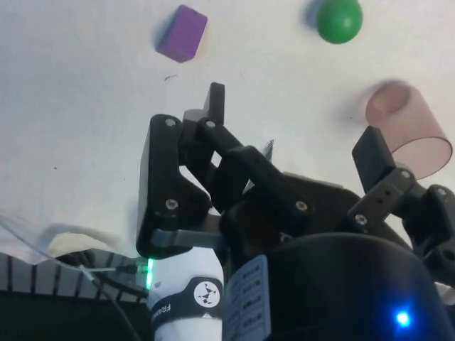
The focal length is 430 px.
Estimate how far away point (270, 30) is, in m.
0.43
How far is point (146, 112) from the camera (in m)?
0.50
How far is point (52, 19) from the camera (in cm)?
41.3
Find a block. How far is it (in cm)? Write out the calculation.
Location: (179, 44)
Opposite edges: (169, 27), (199, 43)
Span in pixels = √((199 - 169)² + (43 - 27)²) = 34 px
Physical span ≈ 3.1 cm
Distance from the camera = focal length × physical span / span in pixels = 430 × 3.1 / 34 = 39.2 cm
